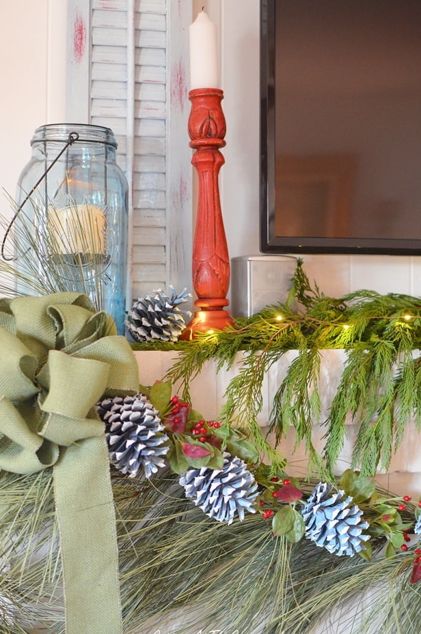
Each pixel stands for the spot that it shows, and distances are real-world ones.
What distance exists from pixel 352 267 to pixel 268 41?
39cm

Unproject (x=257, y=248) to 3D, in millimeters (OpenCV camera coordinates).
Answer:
(77, -113, 1025)

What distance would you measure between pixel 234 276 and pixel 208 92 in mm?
249

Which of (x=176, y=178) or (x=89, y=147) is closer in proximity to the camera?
(x=89, y=147)

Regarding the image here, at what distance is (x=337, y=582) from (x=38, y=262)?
19.8 inches

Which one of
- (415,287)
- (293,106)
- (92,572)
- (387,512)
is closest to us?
(92,572)

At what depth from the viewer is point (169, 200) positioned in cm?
95

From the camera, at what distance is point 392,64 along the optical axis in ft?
3.16

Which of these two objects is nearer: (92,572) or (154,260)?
(92,572)

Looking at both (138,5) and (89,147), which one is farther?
(138,5)

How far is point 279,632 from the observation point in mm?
722

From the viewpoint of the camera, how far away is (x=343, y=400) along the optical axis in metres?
0.75

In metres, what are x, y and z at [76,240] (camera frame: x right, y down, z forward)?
(-0.15, -0.08, 0.68)

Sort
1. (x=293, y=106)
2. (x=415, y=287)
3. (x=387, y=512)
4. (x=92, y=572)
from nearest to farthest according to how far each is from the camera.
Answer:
(x=92, y=572) → (x=387, y=512) → (x=293, y=106) → (x=415, y=287)

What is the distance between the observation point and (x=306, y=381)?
716 millimetres

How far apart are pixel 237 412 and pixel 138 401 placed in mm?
170

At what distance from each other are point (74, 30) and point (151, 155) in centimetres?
22

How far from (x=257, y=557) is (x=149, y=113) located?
648 millimetres

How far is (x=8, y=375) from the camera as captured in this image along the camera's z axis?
529mm

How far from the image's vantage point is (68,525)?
54 centimetres

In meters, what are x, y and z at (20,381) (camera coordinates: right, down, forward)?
(-0.16, 0.06, 0.53)

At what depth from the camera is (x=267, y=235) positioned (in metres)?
0.89

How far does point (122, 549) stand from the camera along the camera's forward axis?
0.67m
